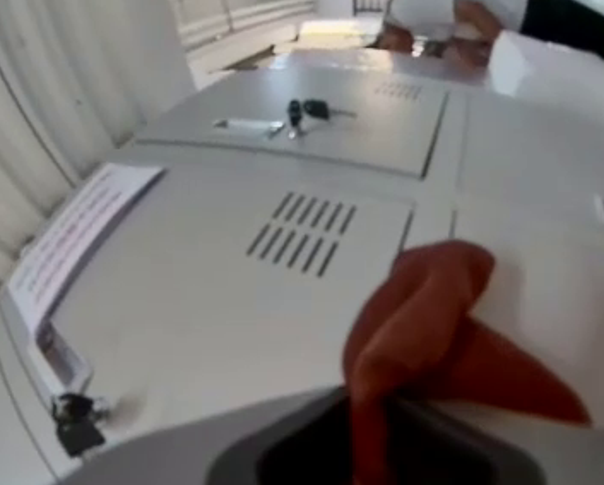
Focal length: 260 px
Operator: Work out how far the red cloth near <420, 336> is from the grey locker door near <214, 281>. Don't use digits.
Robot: Fourteen centimetres
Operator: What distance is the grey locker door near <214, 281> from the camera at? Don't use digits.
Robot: Eighteen centimetres
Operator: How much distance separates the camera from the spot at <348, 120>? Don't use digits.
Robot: Twenty-eight centimetres
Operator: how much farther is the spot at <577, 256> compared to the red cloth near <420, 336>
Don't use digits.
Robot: Three centimetres
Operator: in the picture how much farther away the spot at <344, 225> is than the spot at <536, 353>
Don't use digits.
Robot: Nine centimetres
